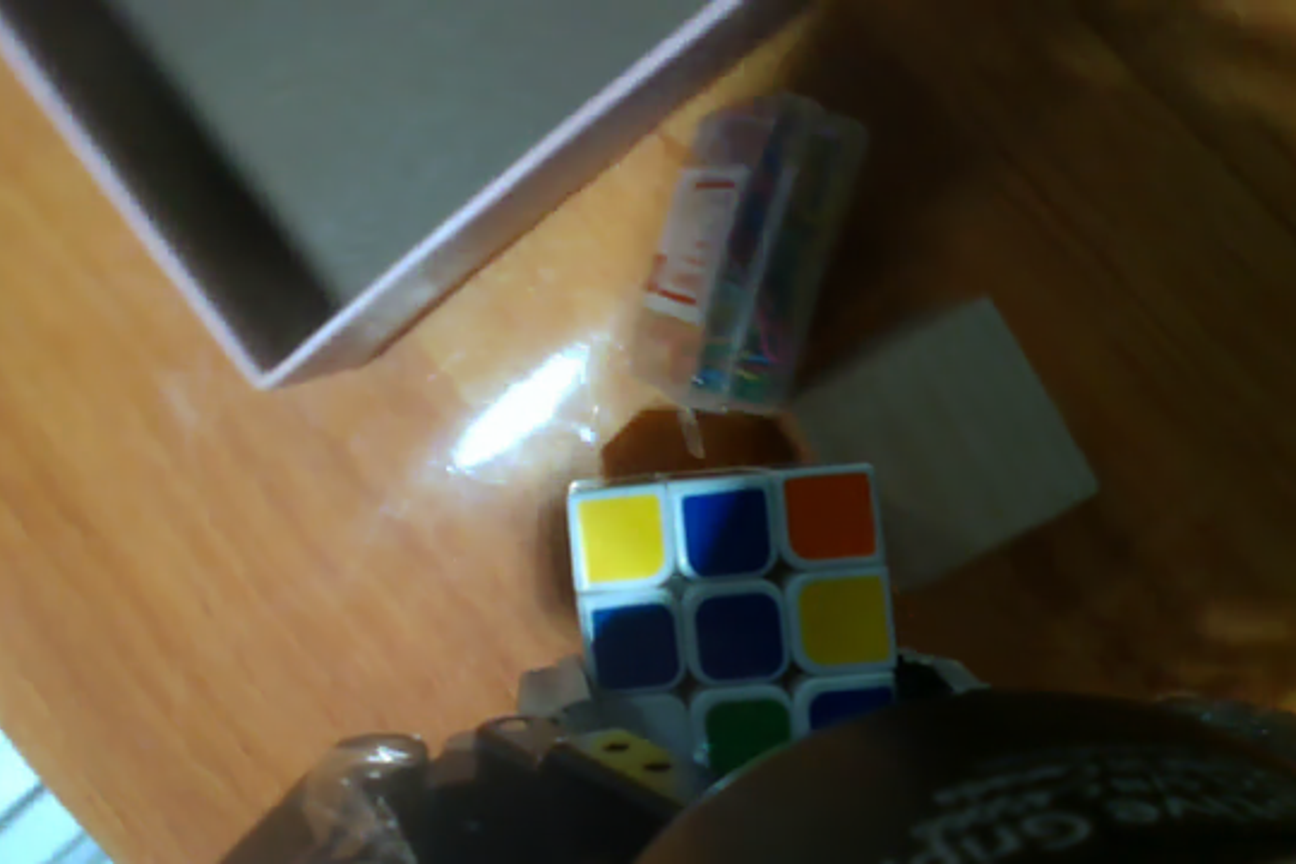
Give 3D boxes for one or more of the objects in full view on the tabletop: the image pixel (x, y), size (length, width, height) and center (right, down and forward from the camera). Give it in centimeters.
clear plastic box: [764, 193], [6.7, 3.6, 5.3], [2.0, -4.0, 26.0] cm

